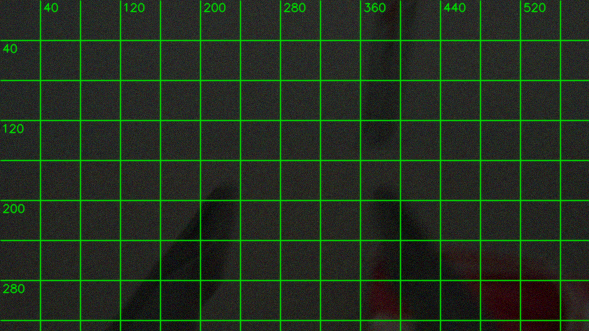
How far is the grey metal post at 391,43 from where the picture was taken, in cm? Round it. 65 centimetres
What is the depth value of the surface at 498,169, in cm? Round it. 37 centimetres
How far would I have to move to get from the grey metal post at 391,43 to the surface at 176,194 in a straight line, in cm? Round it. 50 centimetres
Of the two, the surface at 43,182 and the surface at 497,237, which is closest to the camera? The surface at 497,237
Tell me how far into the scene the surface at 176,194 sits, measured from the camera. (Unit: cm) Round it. 33 centimetres
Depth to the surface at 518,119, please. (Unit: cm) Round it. 73 centimetres
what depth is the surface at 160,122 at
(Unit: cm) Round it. 70 centimetres
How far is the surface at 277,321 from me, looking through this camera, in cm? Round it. 21 centimetres
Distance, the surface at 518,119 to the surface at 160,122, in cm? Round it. 75 centimetres
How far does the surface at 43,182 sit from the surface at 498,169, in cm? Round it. 49 centimetres
